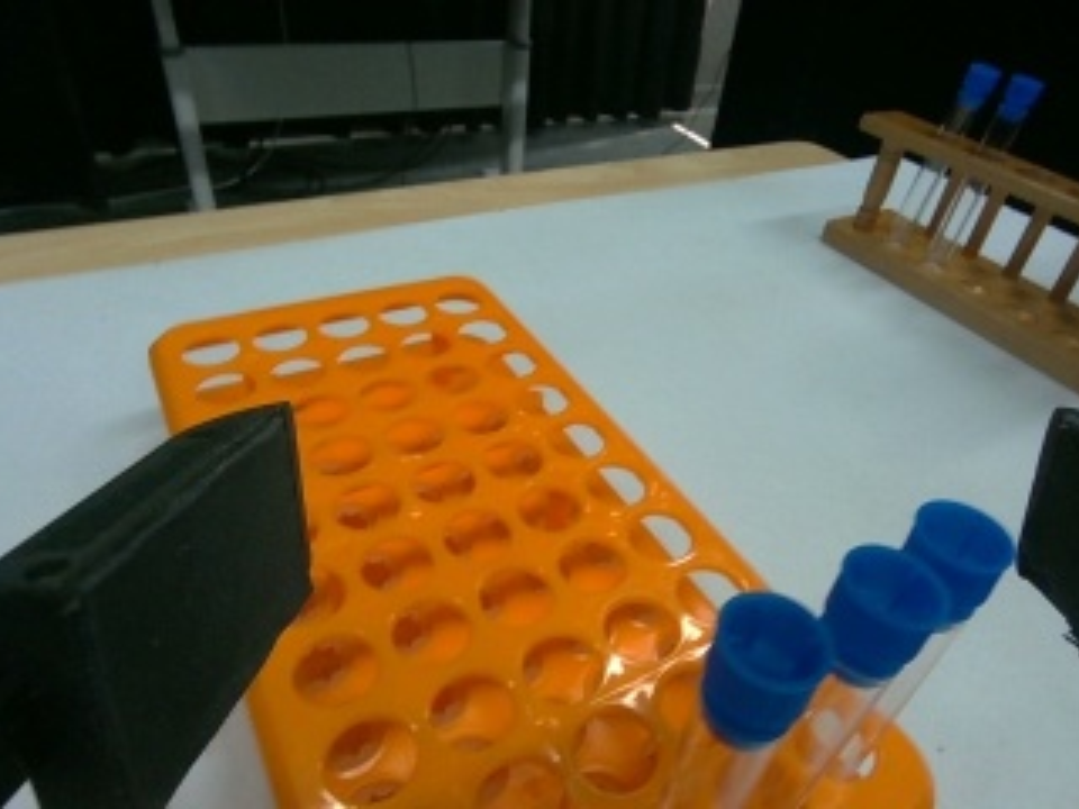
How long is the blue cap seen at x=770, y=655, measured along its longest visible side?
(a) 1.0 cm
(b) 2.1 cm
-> b
